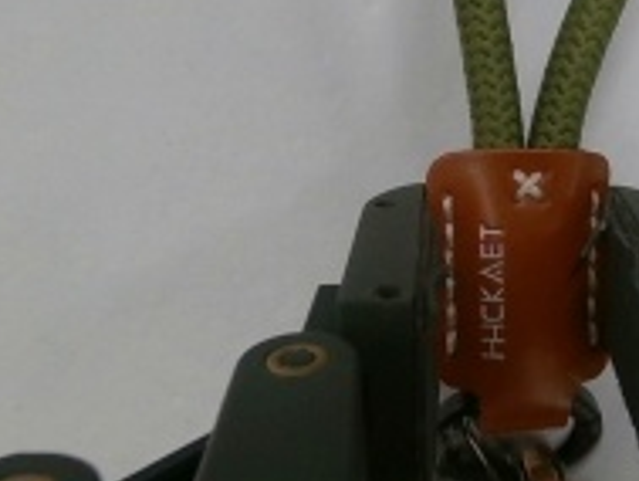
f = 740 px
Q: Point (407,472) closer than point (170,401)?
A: Yes
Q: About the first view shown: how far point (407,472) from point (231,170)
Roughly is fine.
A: About 3 in
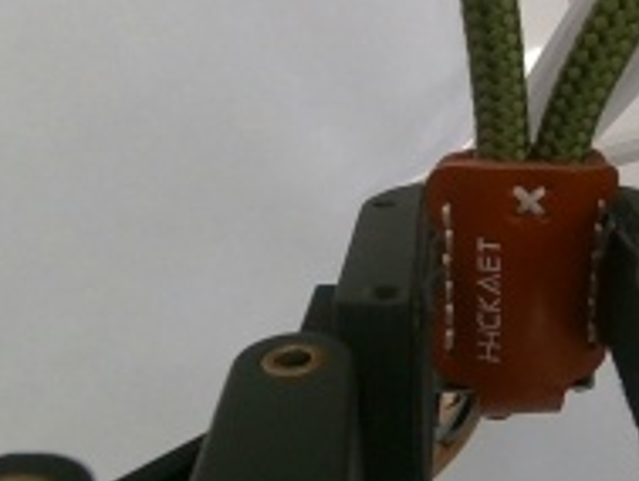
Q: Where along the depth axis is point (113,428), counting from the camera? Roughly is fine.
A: About 9 in
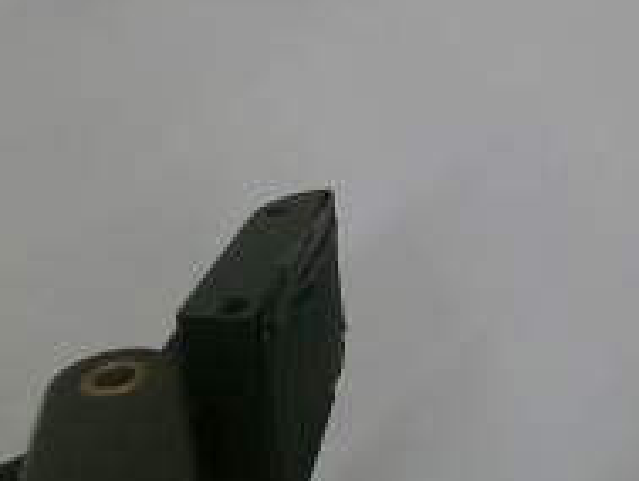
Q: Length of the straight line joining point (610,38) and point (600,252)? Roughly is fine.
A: About 3 in
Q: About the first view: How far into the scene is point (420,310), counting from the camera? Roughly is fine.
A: About 3 in
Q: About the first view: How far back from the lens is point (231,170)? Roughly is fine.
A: About 5 in
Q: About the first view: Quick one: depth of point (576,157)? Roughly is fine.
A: About 4 in
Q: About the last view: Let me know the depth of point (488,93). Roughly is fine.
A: About 8 in
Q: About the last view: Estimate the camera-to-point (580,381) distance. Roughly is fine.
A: About 7 in
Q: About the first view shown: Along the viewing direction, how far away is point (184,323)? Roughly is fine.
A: About 5 in
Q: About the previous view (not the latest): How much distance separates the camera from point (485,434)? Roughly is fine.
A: About 10 in
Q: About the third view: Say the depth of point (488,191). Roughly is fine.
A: About 8 in
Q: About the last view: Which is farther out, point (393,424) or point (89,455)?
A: Point (393,424)
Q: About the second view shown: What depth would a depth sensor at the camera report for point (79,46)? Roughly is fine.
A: About 11 in
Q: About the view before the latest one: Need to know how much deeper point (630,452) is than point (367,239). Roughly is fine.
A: About 6 in
